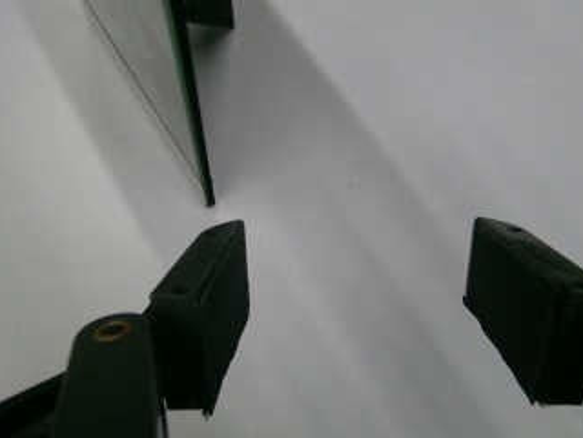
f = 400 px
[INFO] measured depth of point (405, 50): 24.2cm
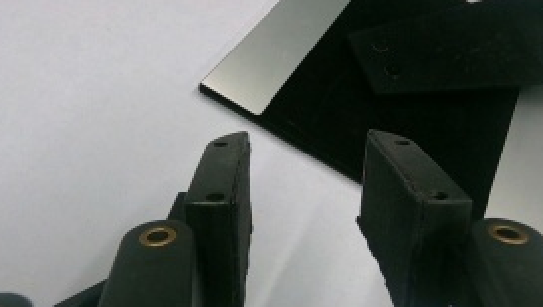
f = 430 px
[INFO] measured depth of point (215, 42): 20.6cm
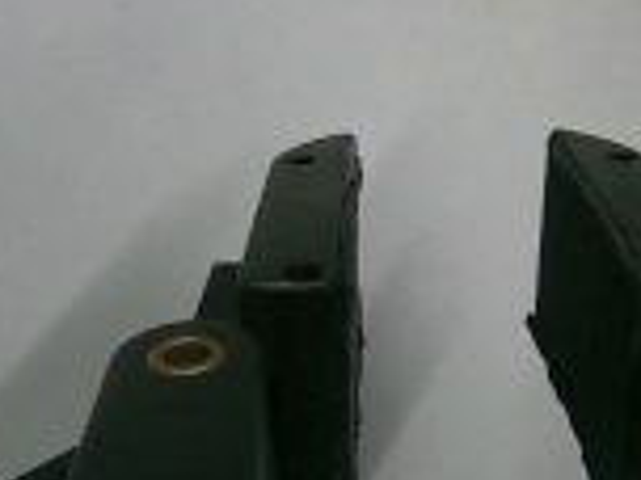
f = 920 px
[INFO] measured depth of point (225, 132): 13.5cm
